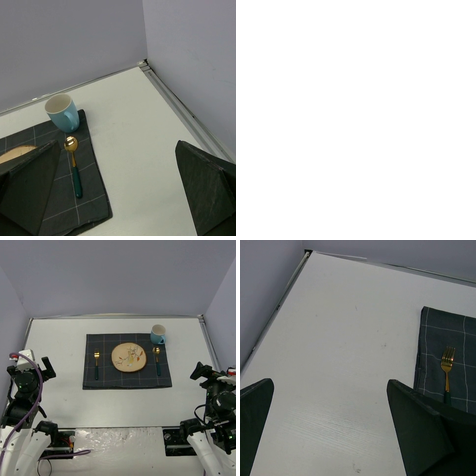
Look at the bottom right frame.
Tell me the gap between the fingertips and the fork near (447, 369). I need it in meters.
about 0.376 meters
